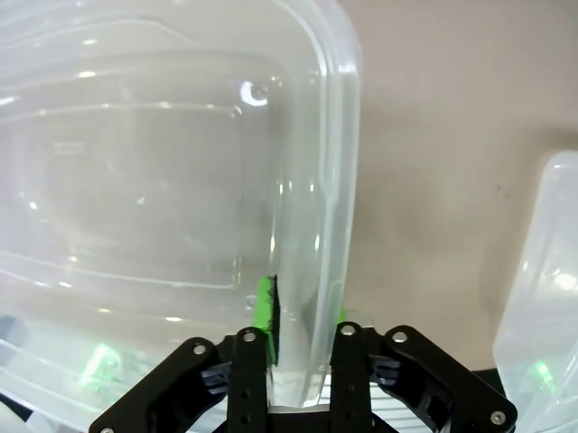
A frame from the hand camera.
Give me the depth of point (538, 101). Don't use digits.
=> fifteen centimetres
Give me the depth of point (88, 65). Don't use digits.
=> fifteen centimetres
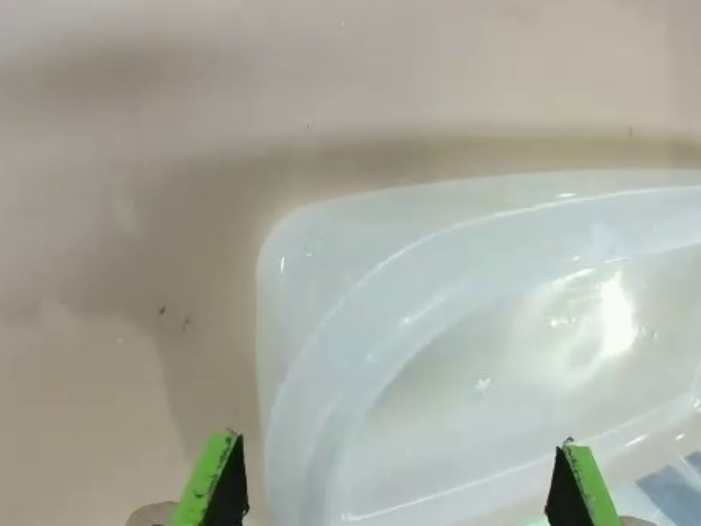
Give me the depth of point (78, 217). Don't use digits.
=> fourteen centimetres
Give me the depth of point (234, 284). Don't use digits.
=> seventeen centimetres
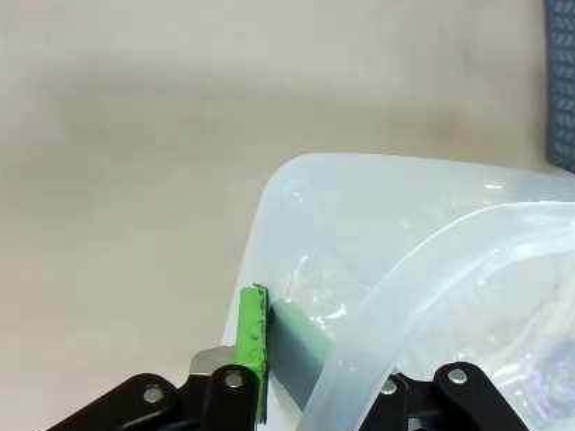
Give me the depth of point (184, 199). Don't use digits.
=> thirty-six centimetres
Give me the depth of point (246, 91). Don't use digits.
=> thirty-six centimetres
